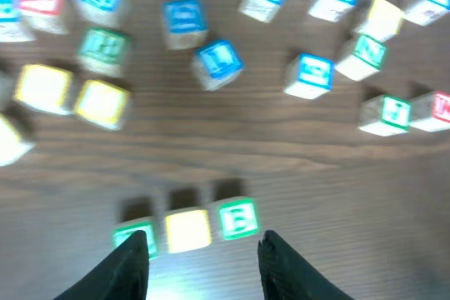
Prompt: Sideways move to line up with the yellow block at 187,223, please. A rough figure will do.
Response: 1 cm left

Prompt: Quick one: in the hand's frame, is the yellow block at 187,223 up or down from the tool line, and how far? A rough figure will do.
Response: 8 cm down

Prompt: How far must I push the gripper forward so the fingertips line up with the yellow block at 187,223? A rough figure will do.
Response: ~10 cm

